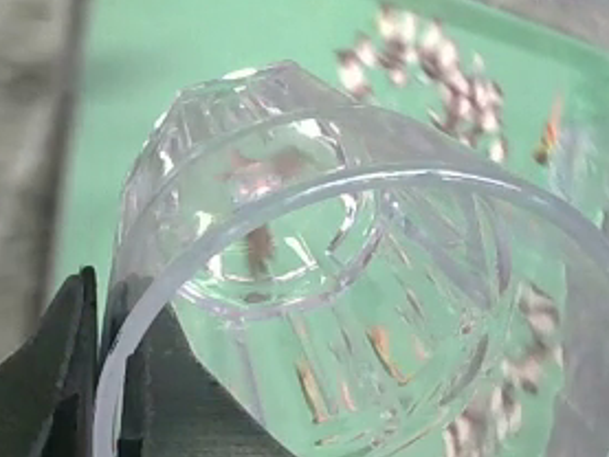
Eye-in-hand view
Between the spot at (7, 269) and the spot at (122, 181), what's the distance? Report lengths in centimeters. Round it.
5 centimeters
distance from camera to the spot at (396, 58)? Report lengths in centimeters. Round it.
42 centimeters
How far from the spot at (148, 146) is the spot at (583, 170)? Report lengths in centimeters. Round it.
39 centimeters
